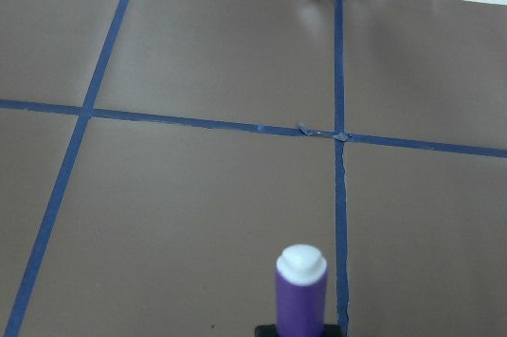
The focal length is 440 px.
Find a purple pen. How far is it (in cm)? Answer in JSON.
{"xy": [300, 264], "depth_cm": 12.7}
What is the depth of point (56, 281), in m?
0.339
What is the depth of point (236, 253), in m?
0.362
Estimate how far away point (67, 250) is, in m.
0.351
